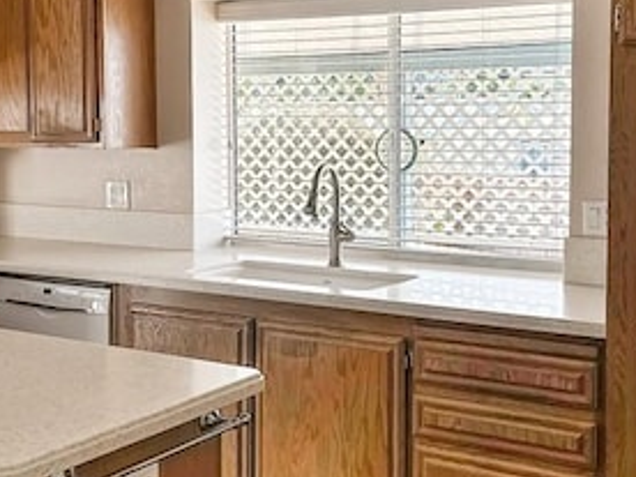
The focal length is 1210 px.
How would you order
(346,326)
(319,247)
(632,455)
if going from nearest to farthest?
(632,455) → (346,326) → (319,247)

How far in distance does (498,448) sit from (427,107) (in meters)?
1.43

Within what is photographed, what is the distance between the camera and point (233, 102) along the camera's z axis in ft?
15.8

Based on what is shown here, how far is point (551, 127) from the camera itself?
13.4 feet

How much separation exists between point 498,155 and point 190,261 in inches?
45.8

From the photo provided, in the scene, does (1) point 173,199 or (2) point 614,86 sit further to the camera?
(1) point 173,199

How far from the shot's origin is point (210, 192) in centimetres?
482

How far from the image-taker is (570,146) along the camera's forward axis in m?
3.96

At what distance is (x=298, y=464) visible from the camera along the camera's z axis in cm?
373

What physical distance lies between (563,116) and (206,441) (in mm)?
2146

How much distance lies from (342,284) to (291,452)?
70 centimetres

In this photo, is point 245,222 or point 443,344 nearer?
point 443,344

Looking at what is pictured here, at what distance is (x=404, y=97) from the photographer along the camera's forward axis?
14.4 ft

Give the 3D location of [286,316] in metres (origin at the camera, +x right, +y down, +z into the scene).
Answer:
(-0.10, 0.24, 3.74)

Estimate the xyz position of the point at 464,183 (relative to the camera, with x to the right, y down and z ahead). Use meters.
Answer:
(0.51, -0.19, 4.28)

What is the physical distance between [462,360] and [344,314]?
1.32ft

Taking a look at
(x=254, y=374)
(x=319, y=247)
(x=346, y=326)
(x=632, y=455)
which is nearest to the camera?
(x=254, y=374)

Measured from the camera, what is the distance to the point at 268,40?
4724 mm

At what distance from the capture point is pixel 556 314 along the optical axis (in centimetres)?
328

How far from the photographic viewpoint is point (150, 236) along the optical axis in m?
4.87

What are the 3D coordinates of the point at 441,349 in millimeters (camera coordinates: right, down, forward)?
(348, 315, 3448)

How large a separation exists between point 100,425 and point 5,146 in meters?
2.99

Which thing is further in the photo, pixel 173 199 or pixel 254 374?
pixel 173 199
